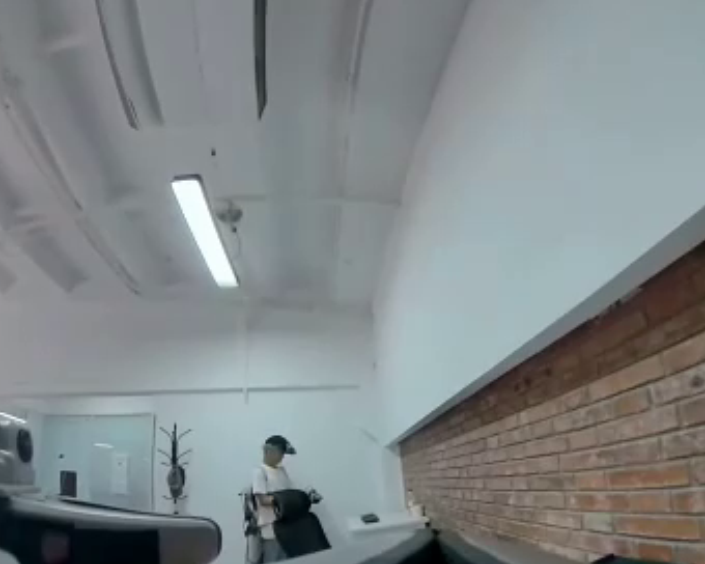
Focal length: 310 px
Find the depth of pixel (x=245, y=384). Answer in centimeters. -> Along the camera's viewing axis, pixel (x=245, y=384) is 344.5 cm out.
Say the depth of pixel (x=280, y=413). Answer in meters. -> From the lens, pixel (x=280, y=413) is about 3.255 m away.
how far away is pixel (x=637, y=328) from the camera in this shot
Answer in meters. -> Measured from the camera, pixel (x=637, y=328) is 0.518 m away.
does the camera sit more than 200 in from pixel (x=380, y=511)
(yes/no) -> no
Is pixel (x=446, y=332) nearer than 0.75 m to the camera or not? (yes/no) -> no
